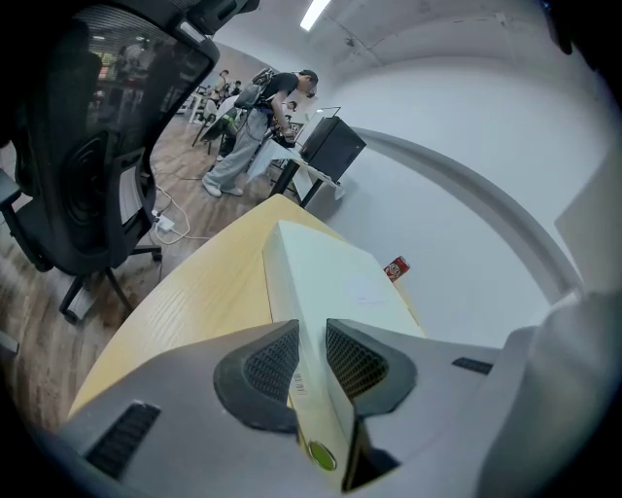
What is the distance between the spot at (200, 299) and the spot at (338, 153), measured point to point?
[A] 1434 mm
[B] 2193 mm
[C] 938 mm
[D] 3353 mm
[A] 1434 mm
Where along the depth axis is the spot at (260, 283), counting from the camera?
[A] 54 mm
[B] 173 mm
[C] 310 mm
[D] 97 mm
[B] 173 mm
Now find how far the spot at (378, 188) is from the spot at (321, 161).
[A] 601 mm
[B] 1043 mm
[A] 601 mm
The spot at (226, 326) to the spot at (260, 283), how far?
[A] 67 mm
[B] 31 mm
[A] 67 mm
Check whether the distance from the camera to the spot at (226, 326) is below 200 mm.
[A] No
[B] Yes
[B] Yes
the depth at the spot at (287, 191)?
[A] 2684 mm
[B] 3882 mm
[A] 2684 mm
